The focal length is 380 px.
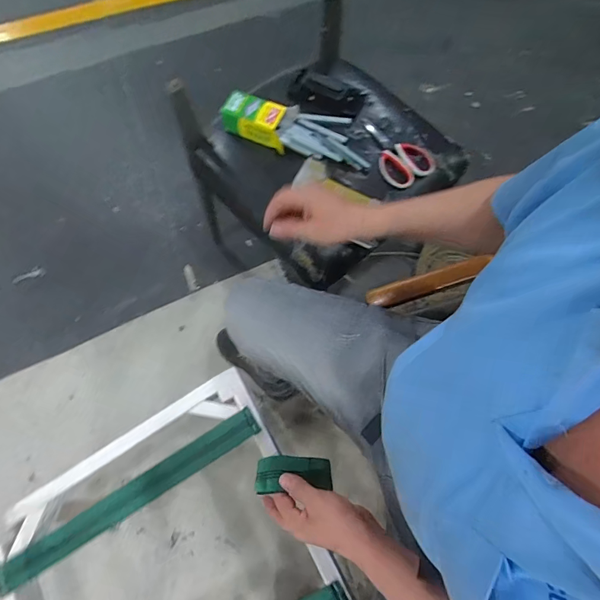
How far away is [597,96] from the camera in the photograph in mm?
1274

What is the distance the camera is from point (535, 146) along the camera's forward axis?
4.772ft

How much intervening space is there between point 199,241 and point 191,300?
0.690ft

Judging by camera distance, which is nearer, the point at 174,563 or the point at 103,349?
the point at 174,563

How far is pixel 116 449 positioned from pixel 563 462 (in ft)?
2.096

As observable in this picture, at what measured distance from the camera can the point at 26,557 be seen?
1.904ft

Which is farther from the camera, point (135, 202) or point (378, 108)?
point (135, 202)

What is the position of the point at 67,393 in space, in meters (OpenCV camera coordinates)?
(-0.681, 0.276, 1.102)

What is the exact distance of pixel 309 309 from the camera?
0.576 m

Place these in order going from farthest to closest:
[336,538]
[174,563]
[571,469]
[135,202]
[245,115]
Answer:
1. [135,202]
2. [174,563]
3. [245,115]
4. [336,538]
5. [571,469]

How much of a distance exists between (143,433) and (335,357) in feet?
1.198

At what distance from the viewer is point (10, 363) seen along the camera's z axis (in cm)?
125.7

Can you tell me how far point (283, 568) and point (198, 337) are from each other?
25.46 inches

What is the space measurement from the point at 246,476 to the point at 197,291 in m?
0.557

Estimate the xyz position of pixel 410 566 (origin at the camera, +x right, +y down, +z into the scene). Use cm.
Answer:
(12.5, 30.2, 42.5)

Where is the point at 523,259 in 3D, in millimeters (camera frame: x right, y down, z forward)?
(168, -30, 283)

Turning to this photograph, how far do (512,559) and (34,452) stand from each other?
1220 millimetres

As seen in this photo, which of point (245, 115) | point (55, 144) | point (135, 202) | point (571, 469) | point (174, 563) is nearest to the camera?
point (571, 469)

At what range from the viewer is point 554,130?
1.398m

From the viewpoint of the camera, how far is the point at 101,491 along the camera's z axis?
96.9 centimetres

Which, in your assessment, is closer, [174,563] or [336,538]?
[336,538]

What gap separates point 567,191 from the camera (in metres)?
0.268

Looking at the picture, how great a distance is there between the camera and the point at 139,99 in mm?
1404
